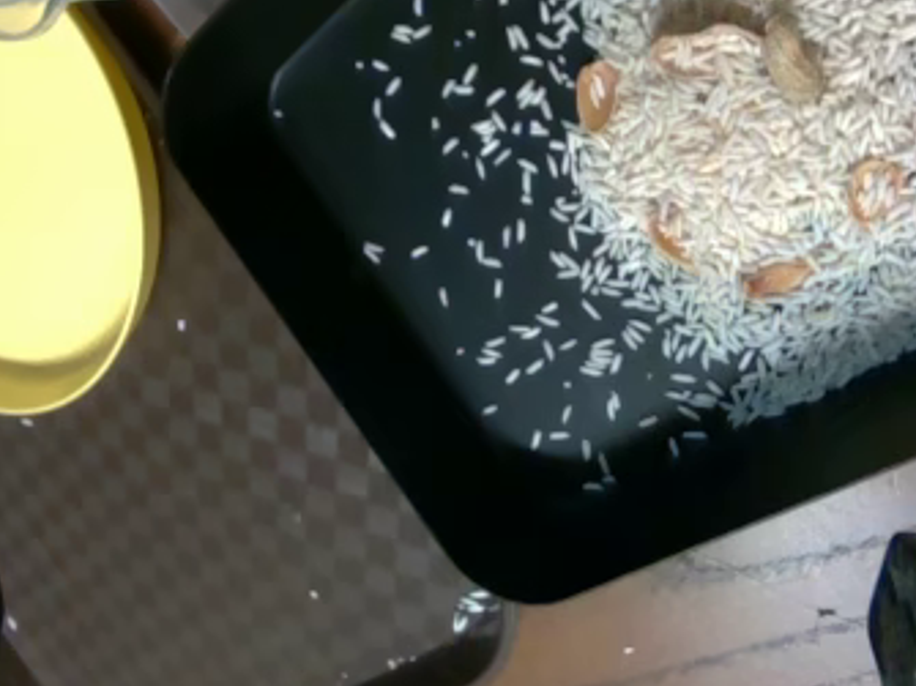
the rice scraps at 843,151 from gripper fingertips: 17.2 centimetres.
